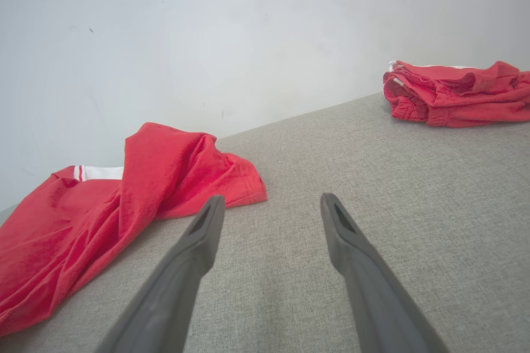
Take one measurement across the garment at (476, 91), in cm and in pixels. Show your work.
Real span ≈ 5.7 cm
Endpoints: (476, 68), (476, 125)
Apparent span = 125 − 68 = 57 px
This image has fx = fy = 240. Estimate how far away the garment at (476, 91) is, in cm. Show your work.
Depth = focal length × real span ÷ apparent span = 240 × 5.7 ÷ 57 = 24.0 cm
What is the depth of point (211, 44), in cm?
50.7
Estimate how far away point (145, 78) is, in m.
0.53
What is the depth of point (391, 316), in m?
0.06
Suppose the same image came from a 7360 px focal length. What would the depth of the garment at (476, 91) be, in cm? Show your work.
Depth = focal length × real span ÷ apparent span = 7360 × 5.7 ÷ 57 = 736.0 cm
